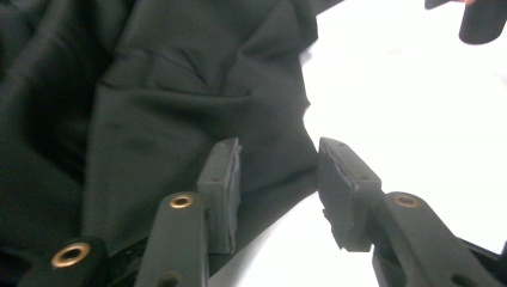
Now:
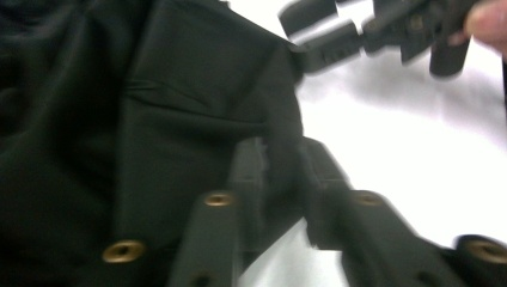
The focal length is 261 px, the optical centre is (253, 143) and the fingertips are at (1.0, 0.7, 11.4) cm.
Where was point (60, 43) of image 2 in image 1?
[43, 11]
